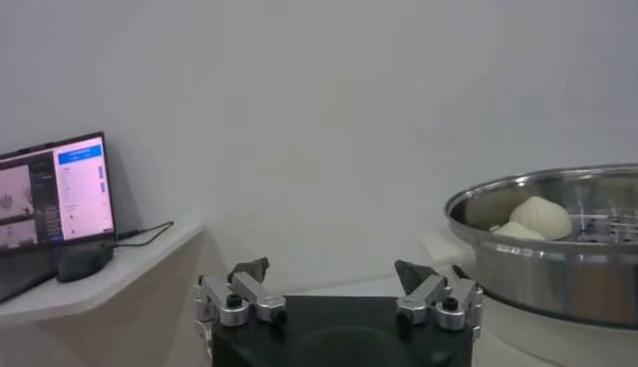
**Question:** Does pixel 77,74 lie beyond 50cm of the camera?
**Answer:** yes

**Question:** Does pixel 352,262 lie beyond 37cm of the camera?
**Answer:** yes

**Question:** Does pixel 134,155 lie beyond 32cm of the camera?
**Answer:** yes

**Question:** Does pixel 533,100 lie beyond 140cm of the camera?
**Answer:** no

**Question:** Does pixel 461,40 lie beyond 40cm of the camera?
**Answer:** yes

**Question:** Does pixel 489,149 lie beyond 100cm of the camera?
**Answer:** no

